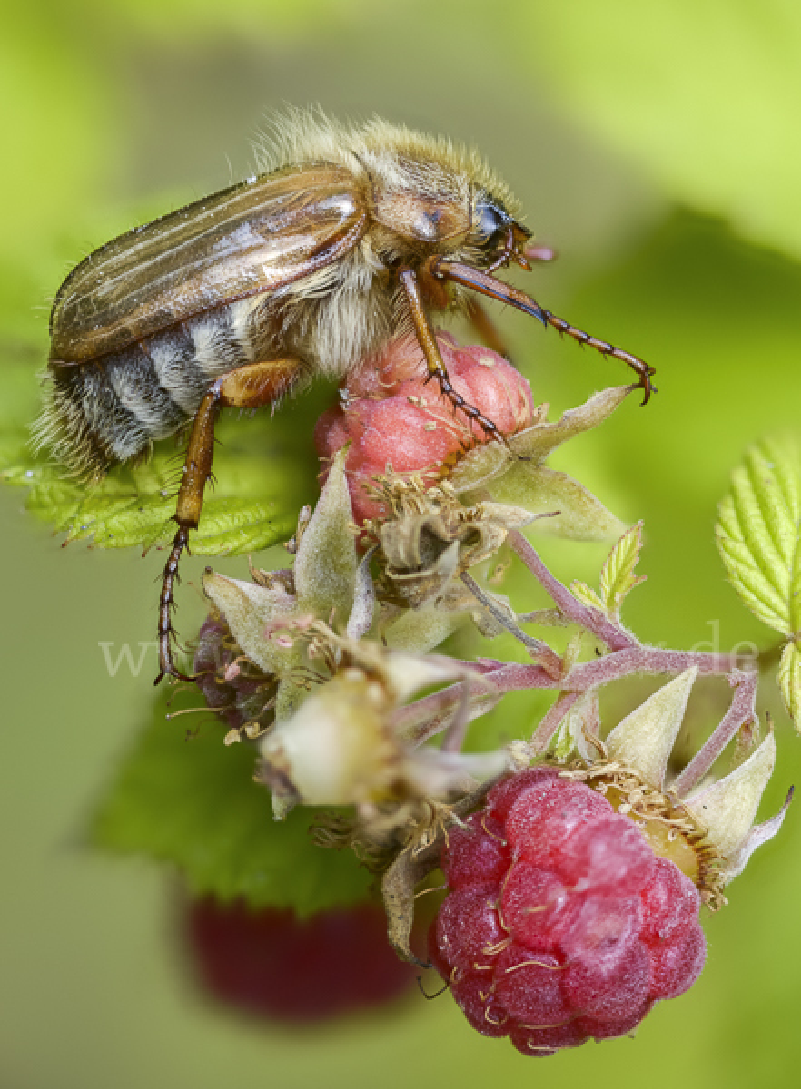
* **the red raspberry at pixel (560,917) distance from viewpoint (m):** 0.034
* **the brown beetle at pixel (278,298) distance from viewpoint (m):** 0.042
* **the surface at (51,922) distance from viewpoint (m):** 0.061
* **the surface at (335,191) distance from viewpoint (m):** 0.042
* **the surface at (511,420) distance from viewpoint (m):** 0.042
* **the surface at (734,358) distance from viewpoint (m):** 0.059
